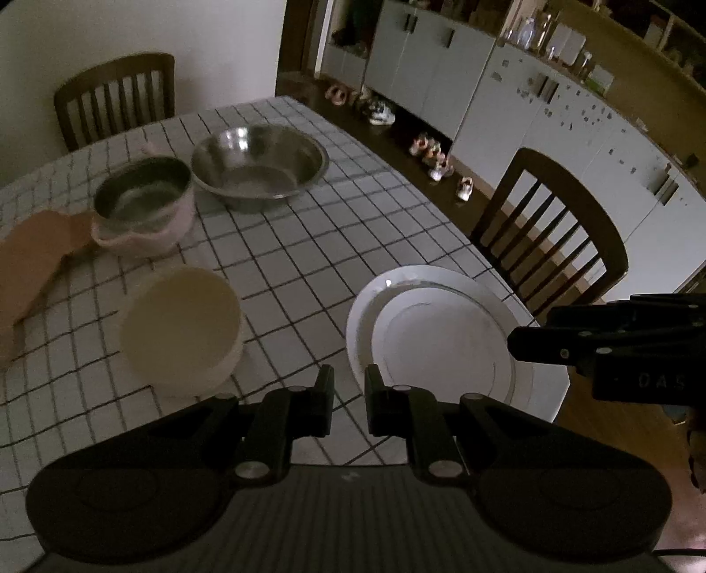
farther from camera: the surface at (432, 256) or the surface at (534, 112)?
the surface at (534, 112)
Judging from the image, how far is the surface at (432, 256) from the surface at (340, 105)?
approx. 8.1 ft
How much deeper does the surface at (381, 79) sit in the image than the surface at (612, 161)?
approx. 3.2 ft
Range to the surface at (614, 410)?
approx. 3.9 ft
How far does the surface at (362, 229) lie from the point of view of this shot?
approx. 1.4 ft
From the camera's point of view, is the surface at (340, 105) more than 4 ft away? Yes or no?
yes
